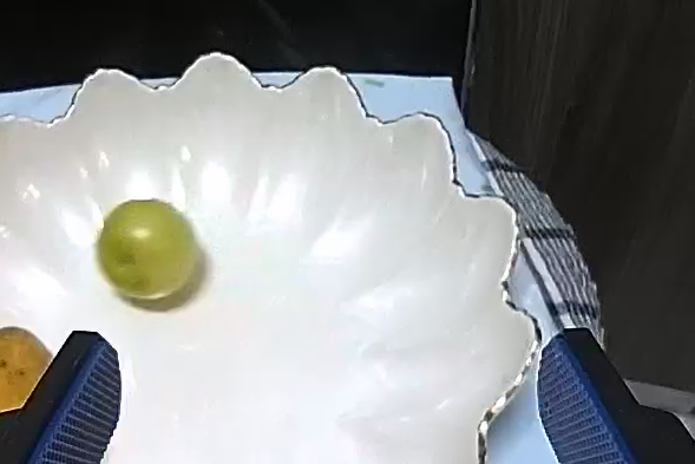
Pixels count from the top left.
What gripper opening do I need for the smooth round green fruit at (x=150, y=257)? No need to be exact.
Probably around 5 cm.
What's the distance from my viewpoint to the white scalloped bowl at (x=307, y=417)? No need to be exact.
I'd estimate 30 cm.
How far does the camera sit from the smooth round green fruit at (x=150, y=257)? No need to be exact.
That's 32 cm.
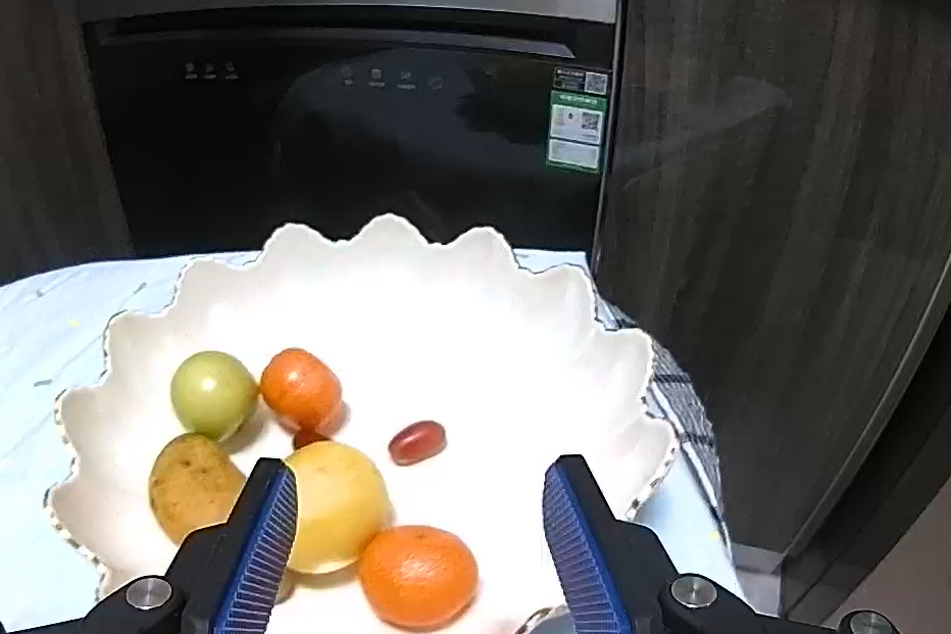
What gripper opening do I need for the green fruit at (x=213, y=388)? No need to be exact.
Probably around 4 cm.
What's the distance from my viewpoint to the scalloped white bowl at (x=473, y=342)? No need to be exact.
I'd estimate 36 cm.
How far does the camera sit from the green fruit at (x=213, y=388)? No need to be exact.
That's 30 cm.
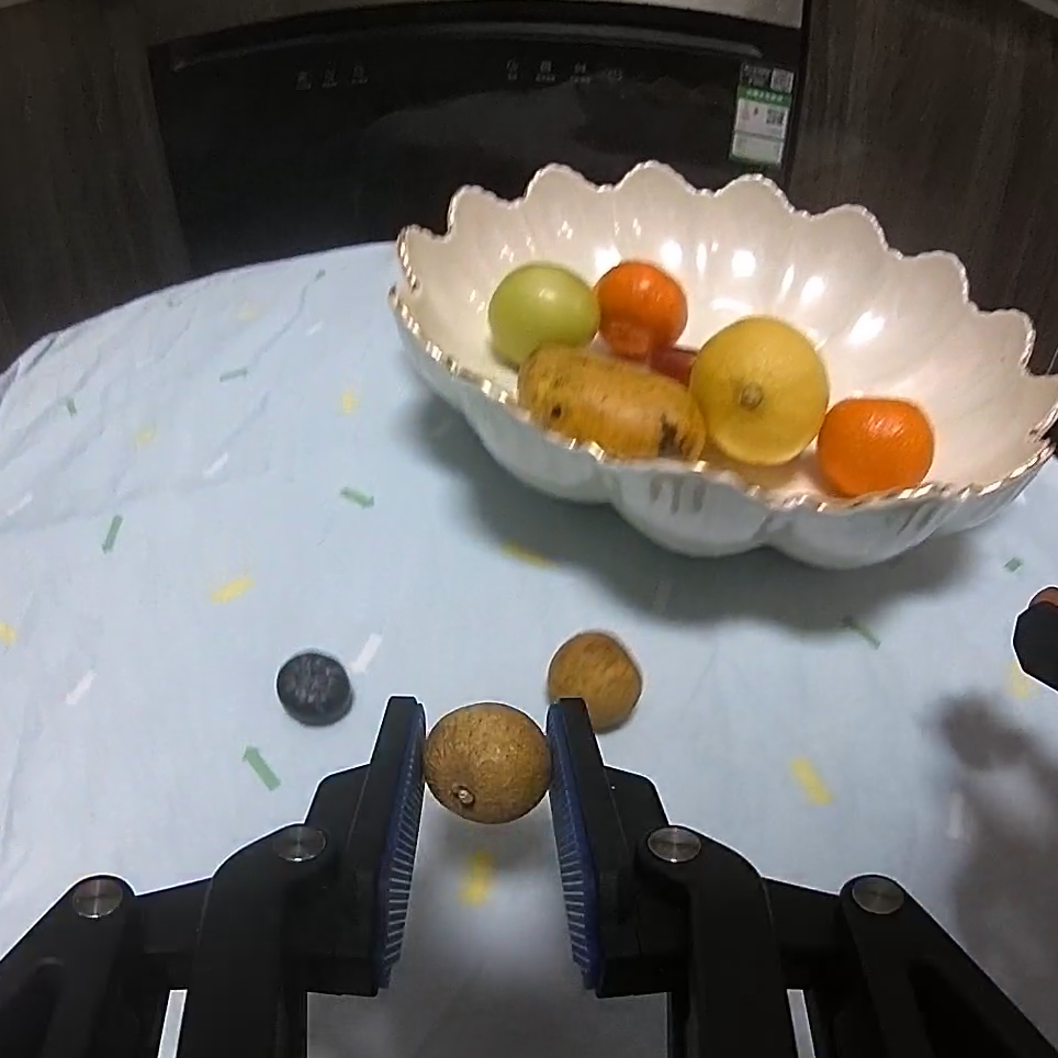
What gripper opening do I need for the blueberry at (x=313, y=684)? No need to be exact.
Probably around 2 cm.
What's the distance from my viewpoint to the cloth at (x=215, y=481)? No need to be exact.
I'd estimate 25 cm.
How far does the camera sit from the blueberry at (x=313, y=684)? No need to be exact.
That's 18 cm.
